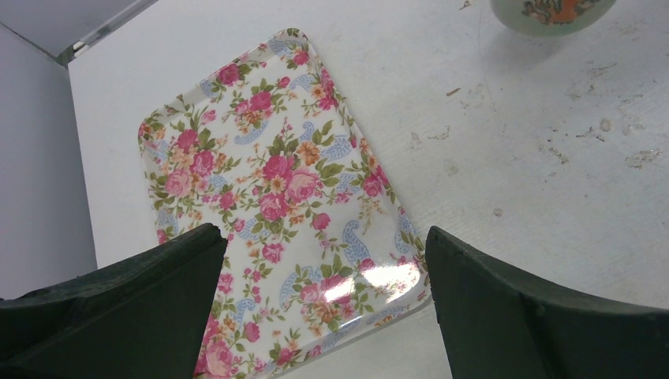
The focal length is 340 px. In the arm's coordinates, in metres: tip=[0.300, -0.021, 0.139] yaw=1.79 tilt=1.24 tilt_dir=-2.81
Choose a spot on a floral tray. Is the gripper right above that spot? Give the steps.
Floral tray: pixel (263, 167)
Where the gripper would land: (376, 268)
Offset right in the picture ≈ -0.105 m
Offset up in the picture ≈ 0.096 m
Picture right, in the arm's axes = (cos(yaw), sin(yaw)) = (cos(1.79), sin(1.79)) = (-0.217, 0.976)
Picture up, in the arm's axes = (-sin(yaw), cos(yaw)) = (-0.976, -0.217)
Move = offset right × picture right + offset up × picture up = -0.105 × (-0.217, 0.976) + 0.096 × (-0.976, -0.217) = (-0.071, -0.123) m
Goal = tip + move = (0.300, -0.021) + (-0.071, -0.123) = (0.229, -0.144) m
Distance to move = √((-0.071)² + (-0.123)²) = 0.142 m
Lined up (within 0.02 m)? 0.142 ≥ 0.02, so no
